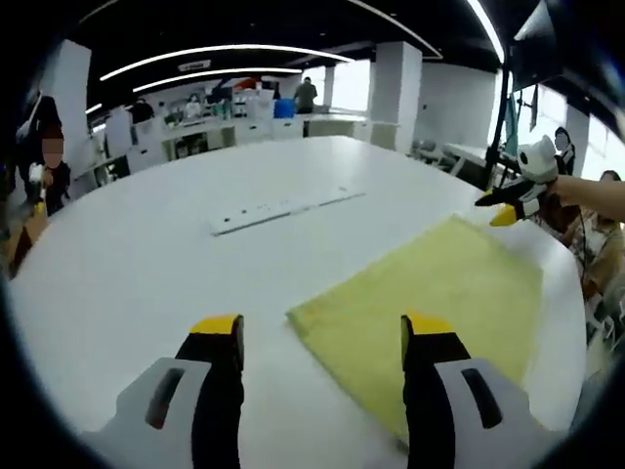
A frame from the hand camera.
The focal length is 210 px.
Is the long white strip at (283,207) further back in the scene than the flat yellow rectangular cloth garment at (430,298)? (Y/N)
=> Y
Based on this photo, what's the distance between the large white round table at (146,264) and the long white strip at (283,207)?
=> around 9 in
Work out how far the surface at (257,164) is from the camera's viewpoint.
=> around 21 in
